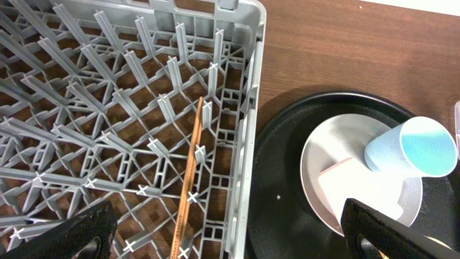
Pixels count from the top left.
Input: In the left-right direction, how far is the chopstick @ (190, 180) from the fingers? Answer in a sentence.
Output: Seen from the wrist camera, the chopstick @ (190, 180) is offset from the fingertips by 5.3 centimetres left.
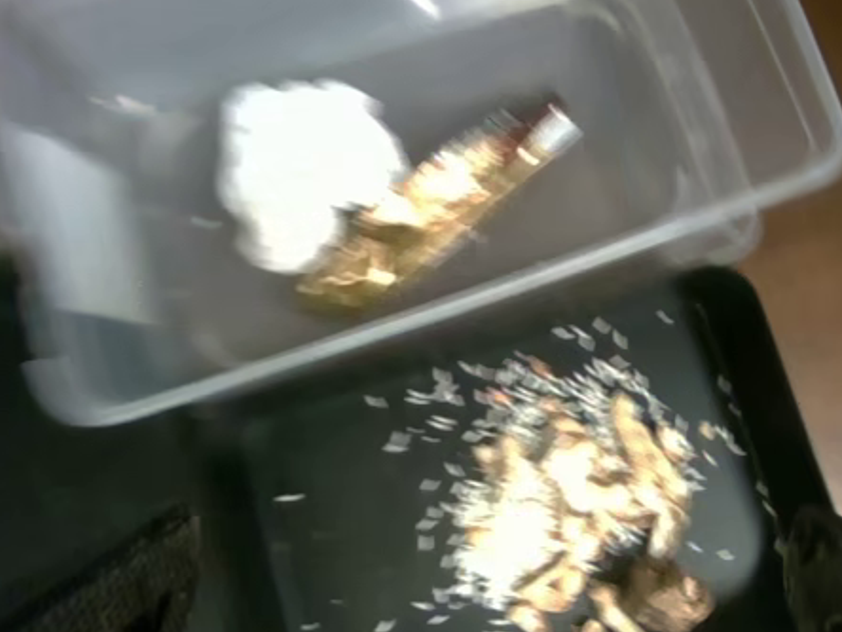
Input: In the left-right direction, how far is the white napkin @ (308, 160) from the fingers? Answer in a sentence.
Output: Seen from the wrist camera, the white napkin @ (308, 160) is offset from the fingertips by 8.6 centimetres left.
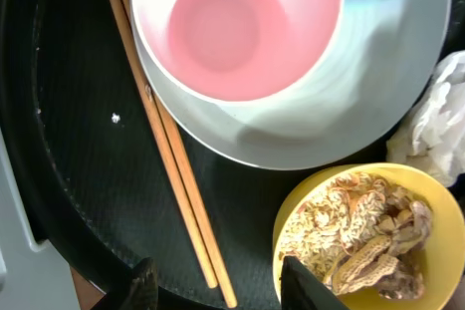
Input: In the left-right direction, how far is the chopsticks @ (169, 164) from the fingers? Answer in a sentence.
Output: Seen from the wrist camera, the chopsticks @ (169, 164) is offset from the fingertips by 3.3 centimetres left.
